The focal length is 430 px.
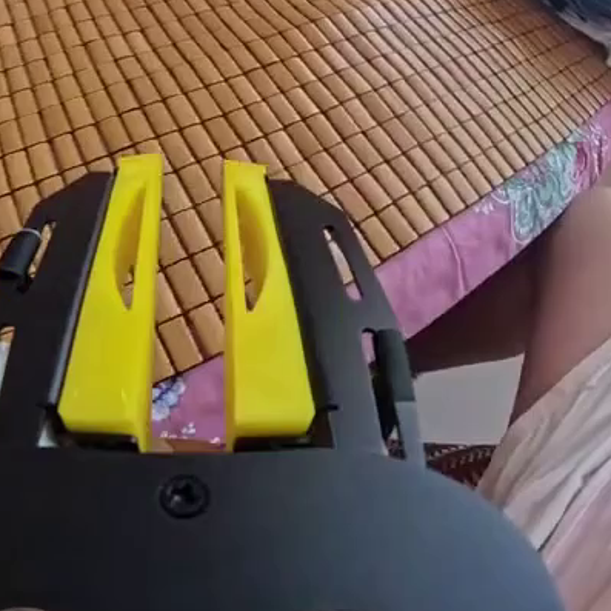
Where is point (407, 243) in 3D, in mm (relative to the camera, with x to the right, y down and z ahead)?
(89, -49, 377)

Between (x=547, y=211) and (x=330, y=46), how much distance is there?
0.31 m

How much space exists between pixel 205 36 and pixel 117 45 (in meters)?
0.10

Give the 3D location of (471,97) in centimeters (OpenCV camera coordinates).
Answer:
(20.2, -22.0, 44.9)

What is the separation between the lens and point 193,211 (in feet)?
1.08

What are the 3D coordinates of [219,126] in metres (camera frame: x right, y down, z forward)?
(-0.074, -0.156, 0.356)

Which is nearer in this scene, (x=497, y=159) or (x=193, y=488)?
(x=193, y=488)

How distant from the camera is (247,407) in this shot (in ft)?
0.24

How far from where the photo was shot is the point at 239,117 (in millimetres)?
364

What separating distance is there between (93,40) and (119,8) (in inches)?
2.34

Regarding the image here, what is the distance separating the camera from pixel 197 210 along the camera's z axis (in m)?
0.33

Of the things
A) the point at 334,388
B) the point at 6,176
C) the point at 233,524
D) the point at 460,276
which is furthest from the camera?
the point at 460,276

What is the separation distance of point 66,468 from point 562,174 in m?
0.56

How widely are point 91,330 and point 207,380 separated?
24.4 centimetres

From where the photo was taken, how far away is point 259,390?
7.4cm

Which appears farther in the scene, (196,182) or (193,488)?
(196,182)

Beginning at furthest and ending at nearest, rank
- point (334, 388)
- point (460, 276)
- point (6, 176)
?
point (460, 276) → point (6, 176) → point (334, 388)

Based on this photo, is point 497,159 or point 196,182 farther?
point 497,159

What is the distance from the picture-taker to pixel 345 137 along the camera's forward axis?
1.273ft

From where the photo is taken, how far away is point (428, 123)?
1.377ft

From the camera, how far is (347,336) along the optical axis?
0.274ft

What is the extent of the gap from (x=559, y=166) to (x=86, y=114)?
1.717ft

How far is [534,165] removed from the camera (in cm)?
44.9
